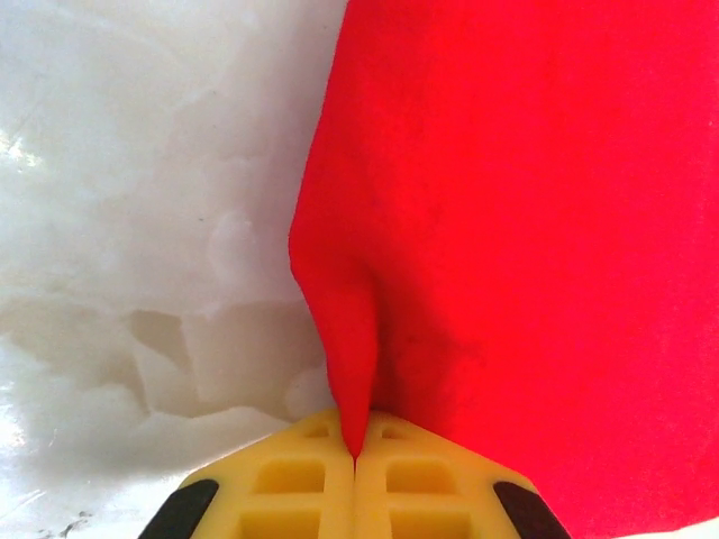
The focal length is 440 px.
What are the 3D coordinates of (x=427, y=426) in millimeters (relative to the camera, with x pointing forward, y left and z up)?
(102, -17, -35)

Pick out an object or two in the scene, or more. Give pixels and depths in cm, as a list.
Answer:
- red fabric [528, 258]: 10.4 cm

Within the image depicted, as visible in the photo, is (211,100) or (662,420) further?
(662,420)

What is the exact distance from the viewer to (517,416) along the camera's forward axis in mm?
115

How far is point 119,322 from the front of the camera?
3.11 inches

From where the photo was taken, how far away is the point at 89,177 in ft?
0.236

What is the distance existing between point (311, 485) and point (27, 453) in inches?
2.02

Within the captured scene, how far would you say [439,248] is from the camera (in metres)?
0.094

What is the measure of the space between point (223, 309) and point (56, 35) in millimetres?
51

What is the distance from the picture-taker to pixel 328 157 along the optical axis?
8.3 centimetres

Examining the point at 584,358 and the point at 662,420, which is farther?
the point at 662,420

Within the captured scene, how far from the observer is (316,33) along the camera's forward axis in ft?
0.265

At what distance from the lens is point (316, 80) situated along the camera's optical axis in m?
0.083

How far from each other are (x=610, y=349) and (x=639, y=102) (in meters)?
0.065

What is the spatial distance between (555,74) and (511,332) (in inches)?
2.32

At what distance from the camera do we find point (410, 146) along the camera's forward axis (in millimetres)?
87

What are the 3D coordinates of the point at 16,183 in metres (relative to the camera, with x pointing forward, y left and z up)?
(0.068, 0.052, 0.014)

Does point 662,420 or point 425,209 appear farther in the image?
point 662,420
